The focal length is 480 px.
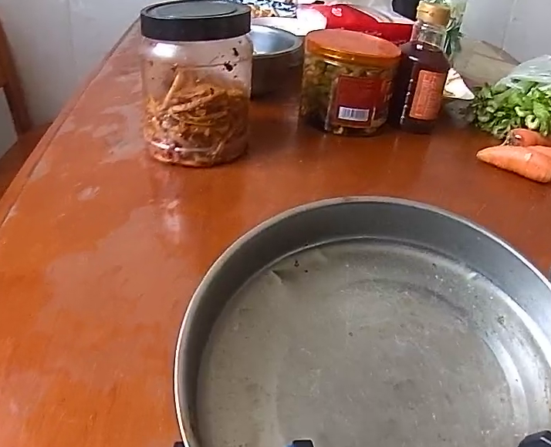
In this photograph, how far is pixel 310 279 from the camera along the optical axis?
161 mm

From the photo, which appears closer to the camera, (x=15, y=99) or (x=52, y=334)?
(x=52, y=334)

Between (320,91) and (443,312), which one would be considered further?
(320,91)

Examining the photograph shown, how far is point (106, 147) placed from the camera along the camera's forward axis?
443 mm

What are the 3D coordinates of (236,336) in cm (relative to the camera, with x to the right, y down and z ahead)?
(-1.2, 3.5, 14.2)

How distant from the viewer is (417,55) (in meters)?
0.48

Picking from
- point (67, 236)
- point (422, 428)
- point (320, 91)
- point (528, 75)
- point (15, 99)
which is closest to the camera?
point (422, 428)

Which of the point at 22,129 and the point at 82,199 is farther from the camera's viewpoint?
the point at 22,129

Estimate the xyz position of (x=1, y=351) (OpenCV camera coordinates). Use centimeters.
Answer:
(-16.5, 7.0, 24.2)

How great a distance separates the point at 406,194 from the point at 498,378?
280mm

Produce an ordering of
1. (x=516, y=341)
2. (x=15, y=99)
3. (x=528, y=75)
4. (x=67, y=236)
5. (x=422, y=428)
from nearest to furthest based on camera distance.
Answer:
(x=422, y=428), (x=516, y=341), (x=67, y=236), (x=528, y=75), (x=15, y=99)

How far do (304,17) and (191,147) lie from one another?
1.340ft

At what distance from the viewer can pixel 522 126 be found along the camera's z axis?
53.7 cm

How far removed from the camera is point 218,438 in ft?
0.39

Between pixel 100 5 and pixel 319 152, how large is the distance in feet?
3.06

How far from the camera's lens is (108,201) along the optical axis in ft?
1.22

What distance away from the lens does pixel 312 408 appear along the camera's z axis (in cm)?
13.2

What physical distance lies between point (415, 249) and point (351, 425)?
7.2cm

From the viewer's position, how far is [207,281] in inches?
5.44

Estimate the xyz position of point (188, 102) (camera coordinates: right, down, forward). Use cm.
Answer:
(-6.9, -10.3, 38.0)

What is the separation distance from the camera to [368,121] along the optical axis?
0.49 meters

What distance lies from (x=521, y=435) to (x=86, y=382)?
0.21m

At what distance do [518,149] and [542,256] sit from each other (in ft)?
0.51
